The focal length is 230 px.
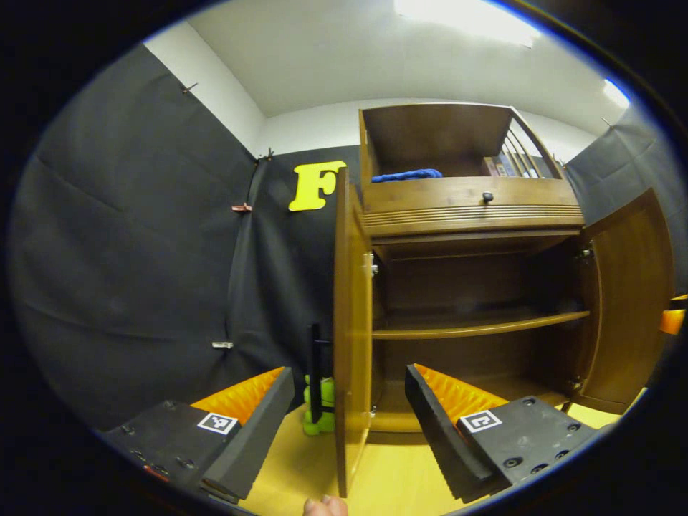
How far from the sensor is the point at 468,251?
0.610 meters

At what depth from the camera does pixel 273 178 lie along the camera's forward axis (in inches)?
45.06

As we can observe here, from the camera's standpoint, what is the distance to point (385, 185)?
533 mm

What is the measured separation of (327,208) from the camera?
3.404ft

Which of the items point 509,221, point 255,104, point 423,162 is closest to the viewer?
point 509,221

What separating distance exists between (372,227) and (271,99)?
2.193 m

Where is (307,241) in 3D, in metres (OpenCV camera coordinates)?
(-0.162, -0.085, 1.011)

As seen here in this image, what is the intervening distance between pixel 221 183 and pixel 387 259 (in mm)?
824

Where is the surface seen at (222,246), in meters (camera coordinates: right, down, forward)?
(-0.532, -0.060, 0.904)

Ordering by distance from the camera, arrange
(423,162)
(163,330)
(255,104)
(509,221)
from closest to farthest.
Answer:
(509,221), (163,330), (423,162), (255,104)

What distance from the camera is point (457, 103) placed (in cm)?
53.8

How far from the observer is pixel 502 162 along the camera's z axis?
64.1cm

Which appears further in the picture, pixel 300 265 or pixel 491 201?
pixel 300 265

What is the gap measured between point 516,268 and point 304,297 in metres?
0.872

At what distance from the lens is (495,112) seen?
519 millimetres

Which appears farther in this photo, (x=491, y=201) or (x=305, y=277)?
(x=305, y=277)

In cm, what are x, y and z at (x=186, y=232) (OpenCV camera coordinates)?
(-58.5, -10.9, 70.4)

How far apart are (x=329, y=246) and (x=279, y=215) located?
316 mm

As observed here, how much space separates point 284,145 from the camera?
1.587m

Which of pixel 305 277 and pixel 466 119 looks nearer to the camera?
pixel 466 119

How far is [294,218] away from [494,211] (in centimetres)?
84.6

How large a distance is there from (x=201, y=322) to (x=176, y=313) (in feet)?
0.415

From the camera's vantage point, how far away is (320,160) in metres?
1.144
